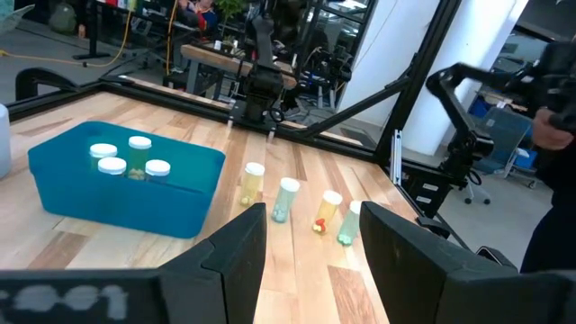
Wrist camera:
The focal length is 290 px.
Align with the bottle near 139,142: left or right?

left

To get my fingers lined up with the white cap near 157,166, which way and how far do I move sideways in cm?

16.6 to the left

gripper pushed 70 cm where it points... still short of the bottle near 139,142?

no

